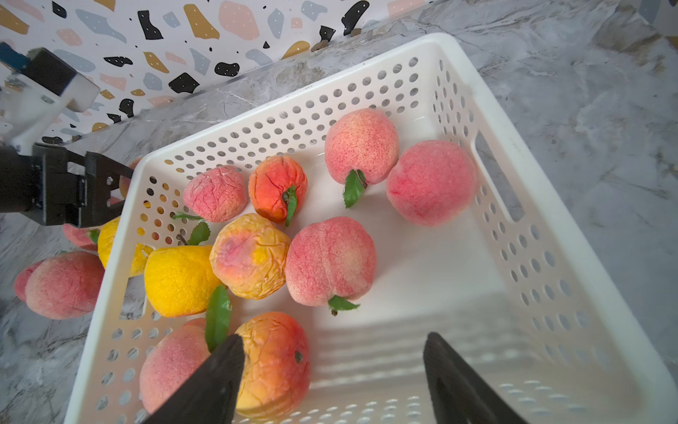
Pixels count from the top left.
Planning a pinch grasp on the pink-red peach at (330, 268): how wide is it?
about 7.1 cm
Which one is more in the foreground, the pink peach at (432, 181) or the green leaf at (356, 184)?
the pink peach
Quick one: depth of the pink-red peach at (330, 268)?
about 16.9 cm
